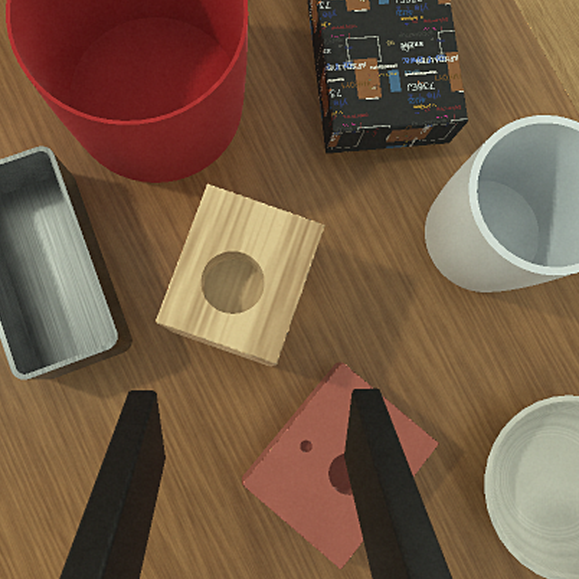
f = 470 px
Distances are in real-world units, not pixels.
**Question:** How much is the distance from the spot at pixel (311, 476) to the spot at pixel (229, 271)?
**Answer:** 119 mm

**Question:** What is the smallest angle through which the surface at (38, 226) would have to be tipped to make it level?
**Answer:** 0°

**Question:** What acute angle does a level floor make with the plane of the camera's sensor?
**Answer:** 12°

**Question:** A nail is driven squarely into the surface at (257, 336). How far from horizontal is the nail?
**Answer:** 90°

